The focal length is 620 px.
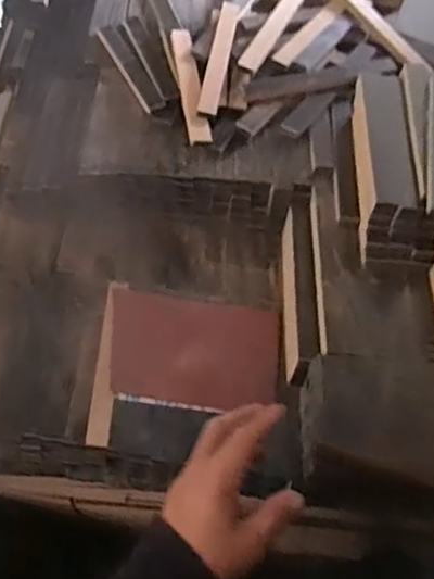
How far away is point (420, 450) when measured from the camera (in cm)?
52.6

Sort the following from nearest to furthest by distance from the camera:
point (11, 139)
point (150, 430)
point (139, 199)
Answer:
point (150, 430) < point (139, 199) < point (11, 139)

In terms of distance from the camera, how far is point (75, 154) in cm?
65.7

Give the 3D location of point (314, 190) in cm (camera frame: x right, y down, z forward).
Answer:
(9.4, -10.2, 65.0)

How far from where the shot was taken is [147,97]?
68.8 cm

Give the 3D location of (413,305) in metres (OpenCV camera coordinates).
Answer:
(0.168, 0.012, 0.589)

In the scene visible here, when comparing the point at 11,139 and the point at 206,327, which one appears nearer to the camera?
the point at 206,327

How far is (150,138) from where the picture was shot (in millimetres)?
667

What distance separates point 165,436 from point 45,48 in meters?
0.54

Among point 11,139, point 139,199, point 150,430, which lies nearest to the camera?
point 150,430

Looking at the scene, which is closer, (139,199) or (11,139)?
(139,199)

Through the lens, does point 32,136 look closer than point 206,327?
No

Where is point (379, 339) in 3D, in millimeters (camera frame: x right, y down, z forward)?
(132, 40, 564)

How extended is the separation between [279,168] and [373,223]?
0.12 metres

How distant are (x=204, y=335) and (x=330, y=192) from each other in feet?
0.62

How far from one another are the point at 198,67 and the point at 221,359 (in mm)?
325

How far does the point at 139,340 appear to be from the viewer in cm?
62.1

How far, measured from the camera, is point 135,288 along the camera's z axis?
663mm

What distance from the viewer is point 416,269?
1.991 feet

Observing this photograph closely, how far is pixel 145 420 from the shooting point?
589mm

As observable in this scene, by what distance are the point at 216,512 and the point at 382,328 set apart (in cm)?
23.8

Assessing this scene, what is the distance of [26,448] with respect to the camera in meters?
0.57

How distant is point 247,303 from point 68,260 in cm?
19.8
